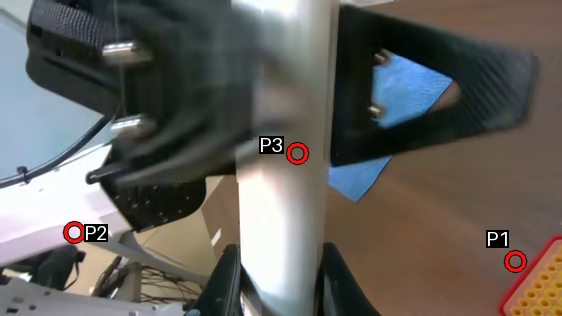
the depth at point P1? 297 millimeters.
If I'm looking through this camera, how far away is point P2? 225 millimeters.
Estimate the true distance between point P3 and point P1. 350 millimeters.
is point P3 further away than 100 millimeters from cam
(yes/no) No.
